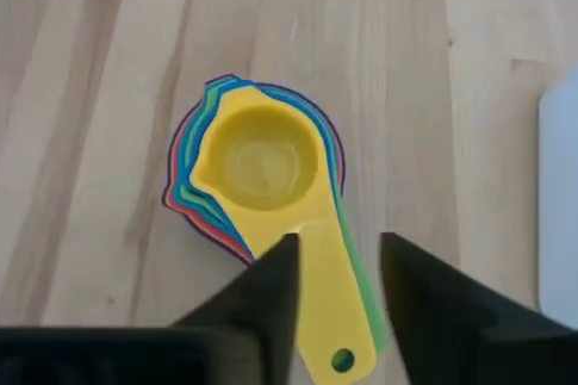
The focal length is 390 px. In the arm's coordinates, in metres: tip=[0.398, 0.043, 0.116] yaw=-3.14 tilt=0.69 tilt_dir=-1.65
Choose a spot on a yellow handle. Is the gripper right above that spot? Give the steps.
Yellow handle: pixel (329, 312)
Going straight down, the gripper lands at: (318, 268)
Offset right in the image ≈ 0.004 m
Offset up in the image ≈ -0.017 m
Image right, in the arm's axes = (cos(yaw), sin(yaw)) = (cos(-3.14), sin(-3.14)) = (-1.000, -0.002)
Image up, in the arm's axes = (-sin(yaw), cos(yaw)) = (0.002, -1.000)
Move = offset right × image right + offset up × image up = 0.004 × (-1.000, -0.002) + (-0.017) × (0.002, -1.000) = (-0.004, 0.017) m
New position = tip + move = (0.398, 0.043) + (-0.004, 0.017) = (0.394, 0.060) m
Length of the move = √((-0.004)² + 0.017²) = 0.017 m
Lined up (within 0.02 m)? 0.017 < 0.02, so yes
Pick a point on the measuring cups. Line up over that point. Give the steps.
Measuring cups: pixel (258, 168)
Going straight down, the gripper lands at: (318, 268)
Offset right in the image ≈ -0.026 m
Offset up in the image ≈ 0.044 m
Image right, in the arm's axes = (cos(yaw), sin(yaw)) = (cos(-3.14), sin(-3.14)) = (-1.000, -0.002)
Image up, in the arm's axes = (-sin(yaw), cos(yaw)) = (0.002, -1.000)
Move = offset right × image right + offset up × image up = -0.026 × (-1.000, -0.002) + 0.044 × (0.002, -1.000) = (0.026, -0.044) m
New position = tip + move = (0.398, 0.043) + (0.026, -0.044) = (0.424, -0.001) m
Length of the move = √(0.026² + (-0.044)²) = 0.051 m
Already lined up (within 0.02 m)? 0.051 ≥ 0.02, so no
